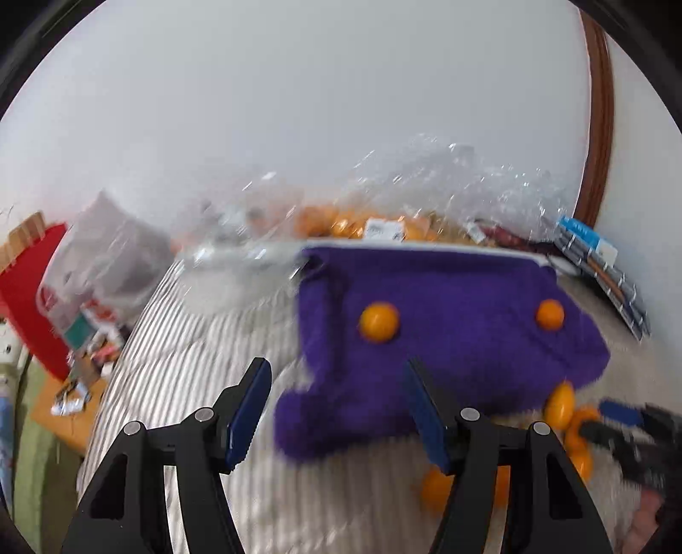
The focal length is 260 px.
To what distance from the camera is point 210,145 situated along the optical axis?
353mm

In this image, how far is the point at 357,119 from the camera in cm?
36.2

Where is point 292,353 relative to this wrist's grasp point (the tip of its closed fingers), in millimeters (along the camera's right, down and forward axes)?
(-40, 18, 102)

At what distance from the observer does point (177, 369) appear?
0.207 meters

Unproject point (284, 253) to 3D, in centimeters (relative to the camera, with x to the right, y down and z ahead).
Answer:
(-5.5, -4.4, 27.1)

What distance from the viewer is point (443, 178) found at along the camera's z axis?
0.407 metres

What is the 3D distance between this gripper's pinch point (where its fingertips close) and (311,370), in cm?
5.8

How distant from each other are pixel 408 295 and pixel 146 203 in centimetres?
49.6

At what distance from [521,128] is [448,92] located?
0.641ft

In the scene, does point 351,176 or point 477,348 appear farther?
point 351,176

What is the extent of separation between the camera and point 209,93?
0.296 metres

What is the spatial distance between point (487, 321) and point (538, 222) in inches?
11.20

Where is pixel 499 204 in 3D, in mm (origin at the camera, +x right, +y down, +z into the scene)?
(309, -173, 407)

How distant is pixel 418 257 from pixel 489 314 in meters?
0.113

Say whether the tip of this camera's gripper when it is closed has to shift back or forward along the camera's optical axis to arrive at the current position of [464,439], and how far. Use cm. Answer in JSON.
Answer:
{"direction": "back", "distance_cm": 6.6}

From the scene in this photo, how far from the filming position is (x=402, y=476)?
0.146m

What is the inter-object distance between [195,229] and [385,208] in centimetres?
28.7

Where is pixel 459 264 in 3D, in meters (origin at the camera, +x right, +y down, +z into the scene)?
(0.163, -0.041, 0.322)

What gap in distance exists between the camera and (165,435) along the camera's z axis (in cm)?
6.3

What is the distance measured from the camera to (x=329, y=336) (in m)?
0.211

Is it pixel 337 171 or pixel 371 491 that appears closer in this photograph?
pixel 371 491

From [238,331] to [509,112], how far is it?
617 millimetres

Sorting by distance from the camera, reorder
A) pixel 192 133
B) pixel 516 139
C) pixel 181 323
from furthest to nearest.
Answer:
pixel 516 139 > pixel 192 133 > pixel 181 323

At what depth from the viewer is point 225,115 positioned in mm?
327

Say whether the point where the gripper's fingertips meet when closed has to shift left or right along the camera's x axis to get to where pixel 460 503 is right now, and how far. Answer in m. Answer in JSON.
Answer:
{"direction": "right", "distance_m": 0.028}

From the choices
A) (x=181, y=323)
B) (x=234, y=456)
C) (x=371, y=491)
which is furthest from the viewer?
(x=181, y=323)

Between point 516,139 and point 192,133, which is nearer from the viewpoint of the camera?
point 192,133
